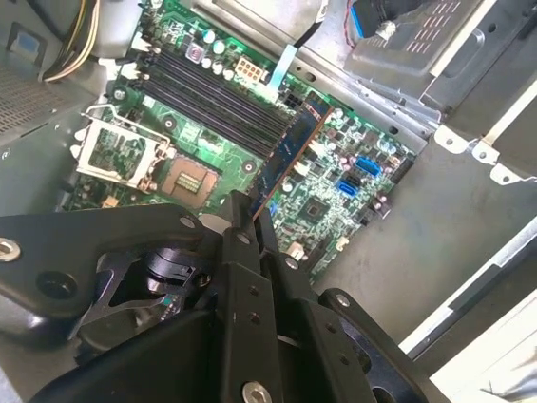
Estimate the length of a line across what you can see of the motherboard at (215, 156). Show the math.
Real span ≈ 24.1 cm
Opposite edges: (109, 98), (354, 232)
Span in the image = sqrt((354 - 109)^2 + (232 - 98)^2) = 279 px
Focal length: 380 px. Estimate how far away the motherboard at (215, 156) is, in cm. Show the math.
Distance from the camera = focal length * real span / span in the image = 380 * 24.1 / 279 = 32.8 cm
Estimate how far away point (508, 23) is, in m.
0.276
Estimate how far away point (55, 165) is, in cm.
27.8
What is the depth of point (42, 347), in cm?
6.8
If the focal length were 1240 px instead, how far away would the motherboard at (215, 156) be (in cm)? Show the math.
Distance from the camera = focal length * real span / span in the image = 1240 * 24.1 / 279 = 107.1 cm
